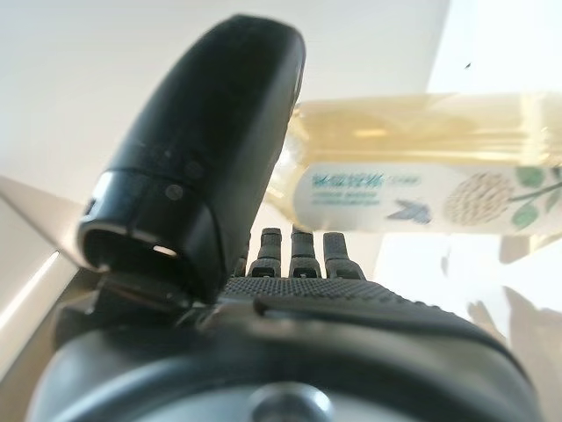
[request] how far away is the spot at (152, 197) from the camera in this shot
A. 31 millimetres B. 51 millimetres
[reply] B
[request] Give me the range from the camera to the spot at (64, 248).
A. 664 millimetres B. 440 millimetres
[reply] A
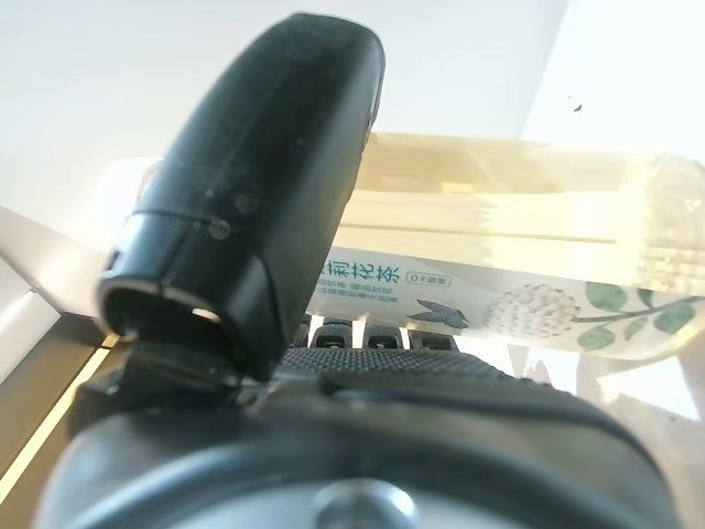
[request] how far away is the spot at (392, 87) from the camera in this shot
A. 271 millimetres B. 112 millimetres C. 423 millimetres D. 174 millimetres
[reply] A
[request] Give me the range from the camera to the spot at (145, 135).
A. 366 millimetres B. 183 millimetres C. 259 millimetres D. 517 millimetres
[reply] A
